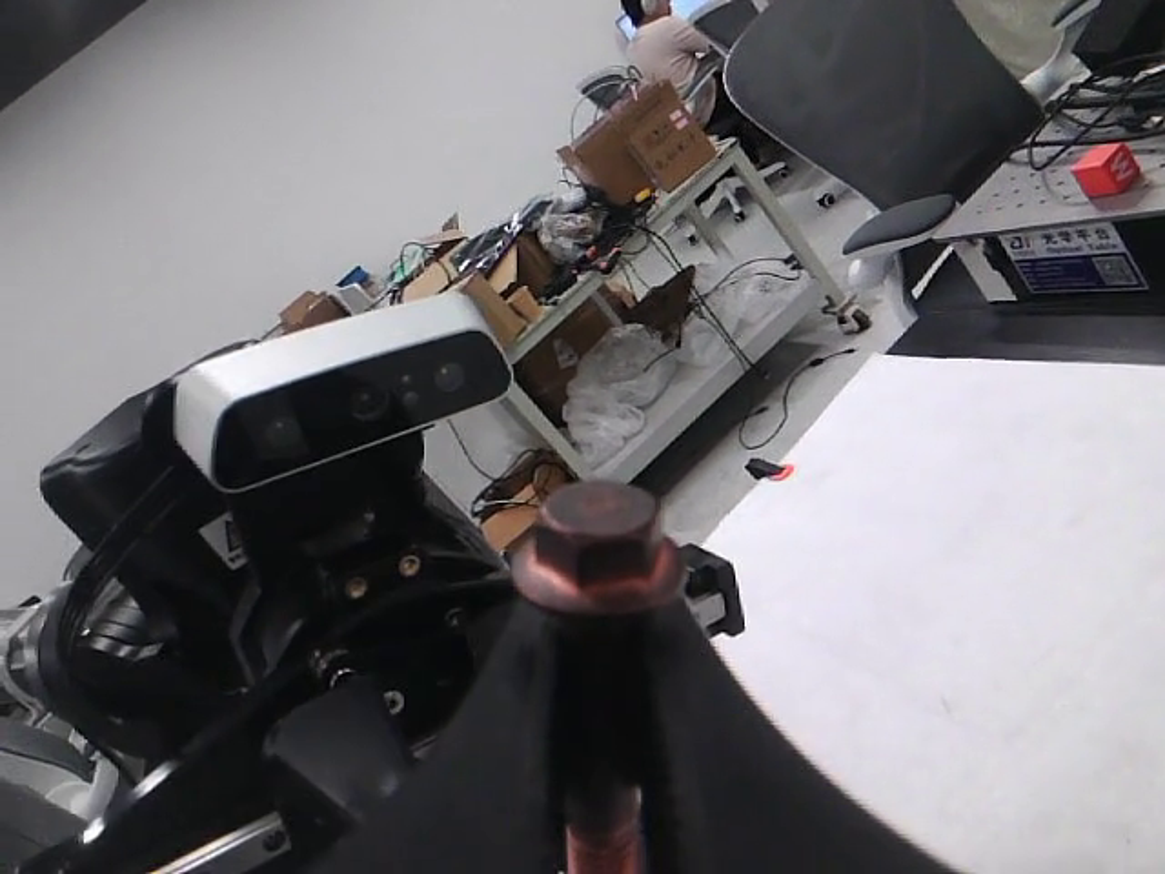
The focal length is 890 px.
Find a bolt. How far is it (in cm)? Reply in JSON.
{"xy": [596, 556], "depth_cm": 9.2}
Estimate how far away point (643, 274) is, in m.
3.377
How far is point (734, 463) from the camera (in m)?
2.485
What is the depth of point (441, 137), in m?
3.815
